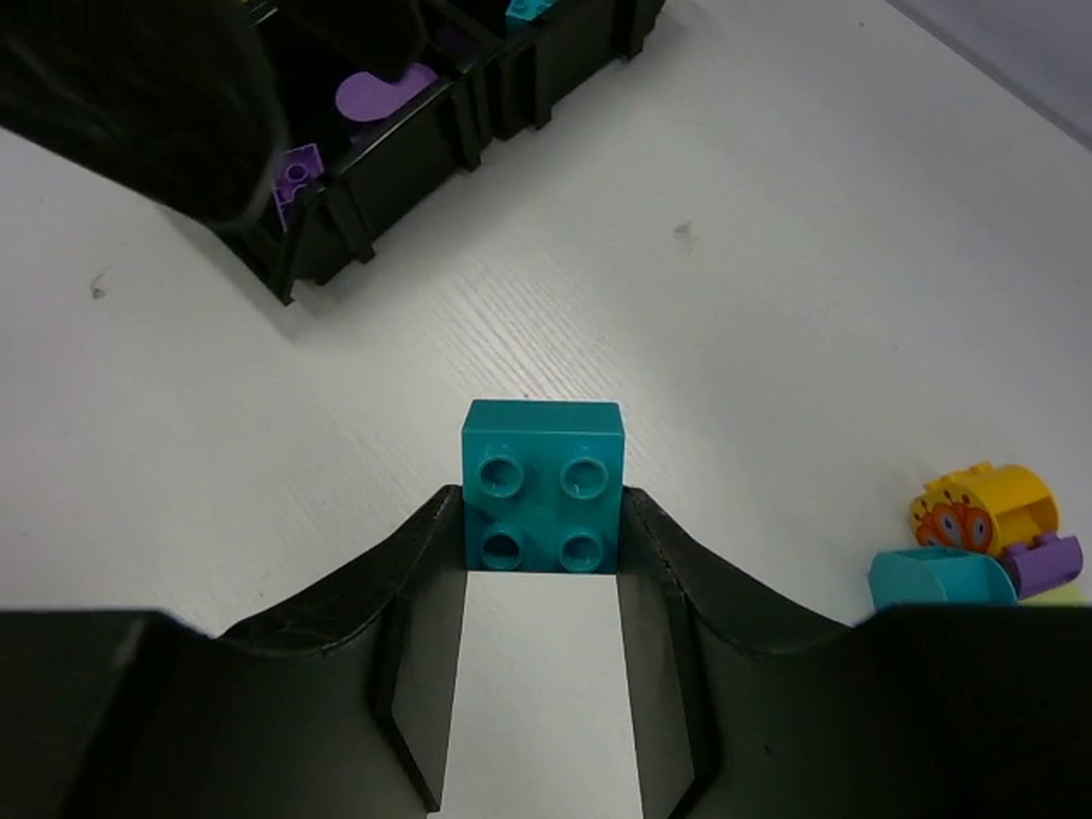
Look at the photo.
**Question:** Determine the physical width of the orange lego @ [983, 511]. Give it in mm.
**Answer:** ~42 mm

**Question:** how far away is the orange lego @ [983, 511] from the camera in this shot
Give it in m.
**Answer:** ~0.30 m

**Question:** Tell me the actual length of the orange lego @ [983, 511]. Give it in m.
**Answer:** ~0.07 m

